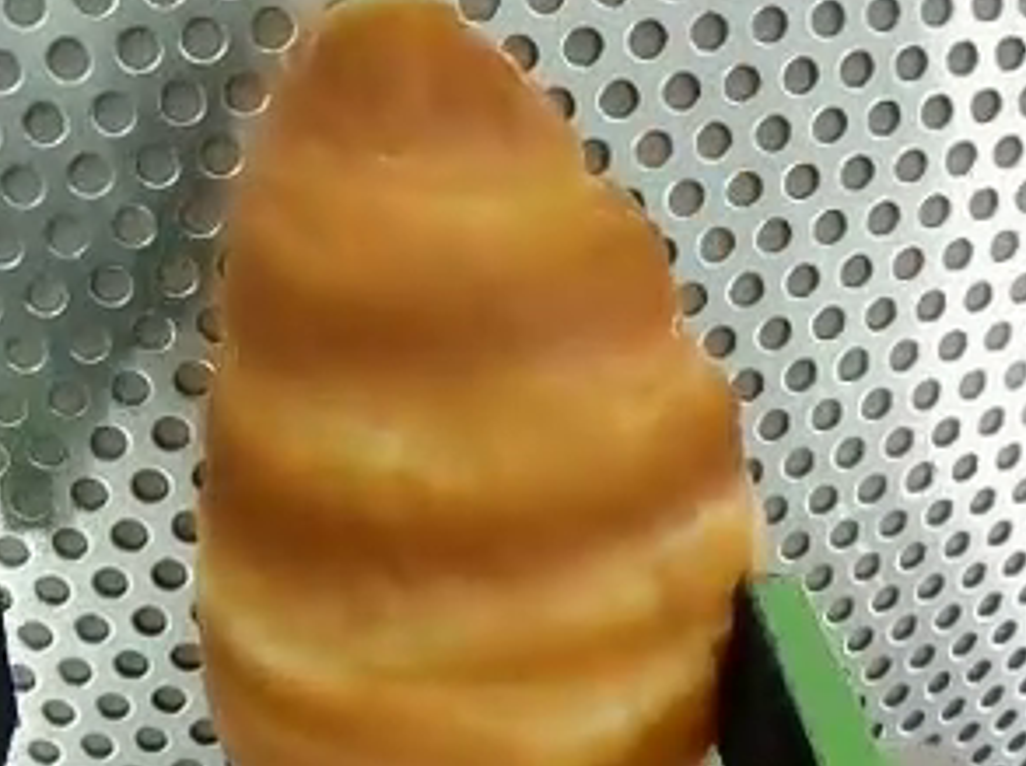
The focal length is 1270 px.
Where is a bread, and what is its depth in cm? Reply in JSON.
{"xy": [474, 519], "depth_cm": 11.8}
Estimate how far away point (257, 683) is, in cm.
12.7
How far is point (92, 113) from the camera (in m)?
0.14
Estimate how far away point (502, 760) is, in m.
0.12
